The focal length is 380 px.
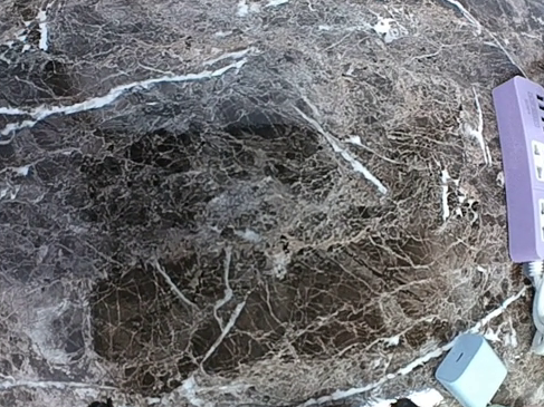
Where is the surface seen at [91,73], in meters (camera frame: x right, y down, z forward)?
(-0.119, -0.089, 0.227)

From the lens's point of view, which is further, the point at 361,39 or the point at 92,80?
the point at 361,39

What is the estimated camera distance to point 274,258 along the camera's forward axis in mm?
233

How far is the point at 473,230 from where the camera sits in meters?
0.272

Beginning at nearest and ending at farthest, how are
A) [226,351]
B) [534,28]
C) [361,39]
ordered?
1. [226,351]
2. [361,39]
3. [534,28]

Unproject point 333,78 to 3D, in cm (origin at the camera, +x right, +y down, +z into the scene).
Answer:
(4.5, -9.0, 26.6)

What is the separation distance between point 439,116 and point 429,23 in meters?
0.095

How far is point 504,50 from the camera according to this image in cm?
32.4

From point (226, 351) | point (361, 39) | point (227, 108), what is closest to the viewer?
point (226, 351)

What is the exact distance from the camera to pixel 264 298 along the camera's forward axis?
0.226 m

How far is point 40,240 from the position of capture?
202 mm

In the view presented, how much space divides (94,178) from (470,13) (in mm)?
372

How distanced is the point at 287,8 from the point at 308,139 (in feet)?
0.360

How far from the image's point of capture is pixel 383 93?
274mm

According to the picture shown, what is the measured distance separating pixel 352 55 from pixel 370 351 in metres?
0.214

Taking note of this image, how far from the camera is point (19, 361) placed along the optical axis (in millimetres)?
184

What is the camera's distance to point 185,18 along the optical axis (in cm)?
24.9

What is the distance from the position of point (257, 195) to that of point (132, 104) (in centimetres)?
10.0

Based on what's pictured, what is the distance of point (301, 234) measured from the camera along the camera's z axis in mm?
239

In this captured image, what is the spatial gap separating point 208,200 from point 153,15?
0.467 ft

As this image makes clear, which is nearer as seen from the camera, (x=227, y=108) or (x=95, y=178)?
(x=95, y=178)

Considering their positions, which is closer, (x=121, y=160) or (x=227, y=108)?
(x=121, y=160)

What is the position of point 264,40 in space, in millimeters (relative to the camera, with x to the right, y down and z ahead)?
(-4, -117, 259)
